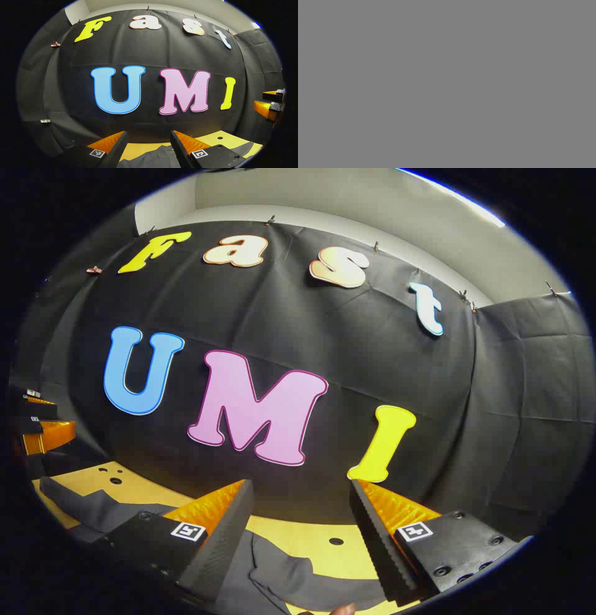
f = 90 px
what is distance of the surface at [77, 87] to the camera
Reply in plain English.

The surface at [77, 87] has a depth from the camera of 0.476 m.

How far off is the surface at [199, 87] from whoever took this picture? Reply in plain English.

The camera is separated from the surface at [199, 87] by 0.506 m.

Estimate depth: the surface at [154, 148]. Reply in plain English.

In camera coordinates, the surface at [154, 148] has a depth of 0.489 m.

